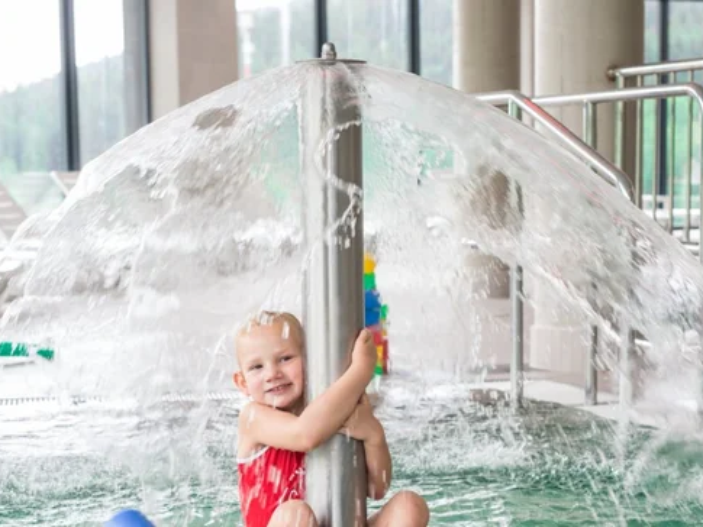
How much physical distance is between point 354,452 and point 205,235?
202 inches

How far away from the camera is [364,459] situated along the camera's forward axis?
6.40 ft

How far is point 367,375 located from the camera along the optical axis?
186 cm

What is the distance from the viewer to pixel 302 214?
1936 mm

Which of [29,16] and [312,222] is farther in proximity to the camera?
[29,16]

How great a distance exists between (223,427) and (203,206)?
37.8 inches

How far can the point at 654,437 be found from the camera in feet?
15.0

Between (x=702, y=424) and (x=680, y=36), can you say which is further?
(x=680, y=36)

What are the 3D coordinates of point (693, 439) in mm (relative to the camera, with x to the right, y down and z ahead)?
(1281, 660, 4590)

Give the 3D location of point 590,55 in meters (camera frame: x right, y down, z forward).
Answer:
(1.23, -1.07, 6.28)

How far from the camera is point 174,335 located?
555 centimetres

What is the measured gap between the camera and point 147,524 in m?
1.66

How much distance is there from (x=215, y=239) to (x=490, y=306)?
3.56 m

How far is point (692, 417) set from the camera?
4732 millimetres

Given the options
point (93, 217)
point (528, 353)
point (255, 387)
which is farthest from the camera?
point (528, 353)

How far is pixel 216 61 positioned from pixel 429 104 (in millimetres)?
12921

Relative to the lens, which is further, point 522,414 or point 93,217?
point 522,414

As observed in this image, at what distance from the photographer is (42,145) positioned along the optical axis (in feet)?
52.1

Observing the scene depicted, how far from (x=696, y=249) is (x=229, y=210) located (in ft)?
8.66

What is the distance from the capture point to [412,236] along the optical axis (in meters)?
3.88

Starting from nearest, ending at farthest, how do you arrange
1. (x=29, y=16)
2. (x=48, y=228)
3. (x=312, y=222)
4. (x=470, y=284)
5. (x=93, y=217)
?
1. (x=312, y=222)
2. (x=48, y=228)
3. (x=93, y=217)
4. (x=470, y=284)
5. (x=29, y=16)

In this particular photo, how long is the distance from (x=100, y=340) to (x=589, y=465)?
3.93 metres

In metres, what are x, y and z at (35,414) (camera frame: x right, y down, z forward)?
(-1.39, 0.67, 5.29)
